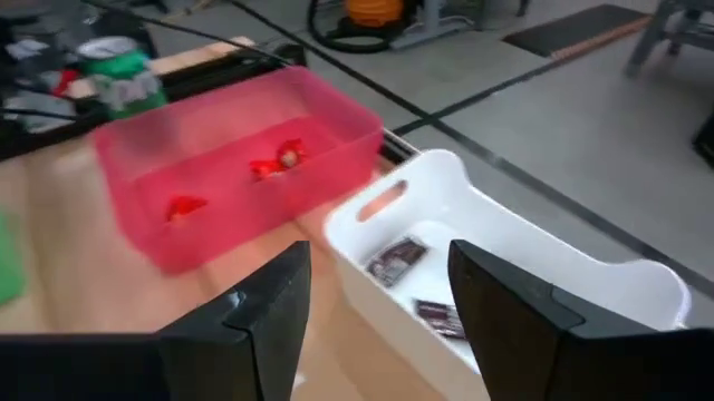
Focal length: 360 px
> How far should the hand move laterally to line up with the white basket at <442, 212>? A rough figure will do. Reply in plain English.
From here, 3 in right.
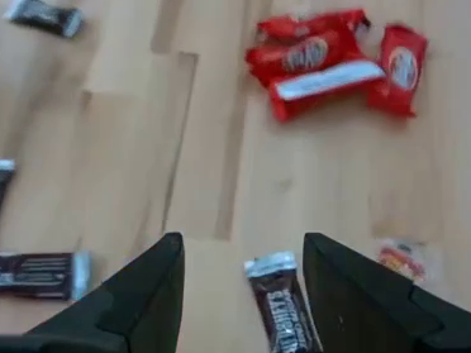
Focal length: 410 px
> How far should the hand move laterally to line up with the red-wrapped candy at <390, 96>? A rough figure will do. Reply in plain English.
From here, 5 in right.
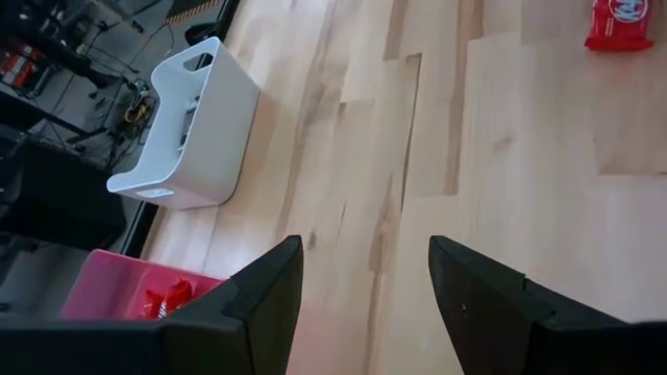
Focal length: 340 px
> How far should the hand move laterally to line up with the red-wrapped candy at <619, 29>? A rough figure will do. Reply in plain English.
From here, 7 in right.
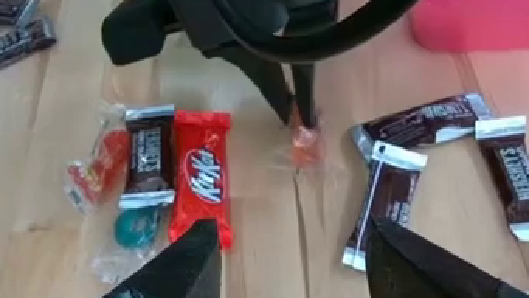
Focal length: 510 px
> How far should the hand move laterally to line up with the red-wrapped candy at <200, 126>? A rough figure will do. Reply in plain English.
From here, 2 in left.
